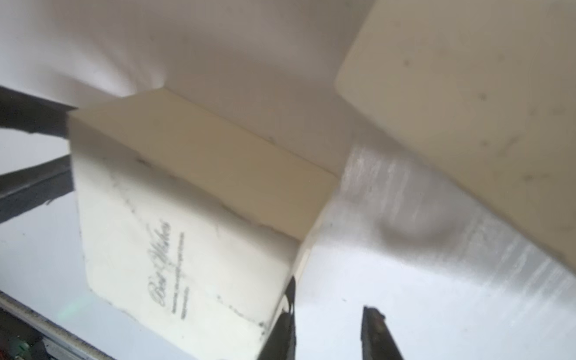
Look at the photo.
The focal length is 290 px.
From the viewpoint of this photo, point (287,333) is 8.7 cm away.
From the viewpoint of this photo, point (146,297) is 11.3 cm away.
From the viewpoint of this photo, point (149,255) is 10.1 cm away.
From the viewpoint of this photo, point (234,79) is 9.7 cm away.
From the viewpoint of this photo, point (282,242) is 7.7 cm away.
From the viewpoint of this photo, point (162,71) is 10.7 cm away.
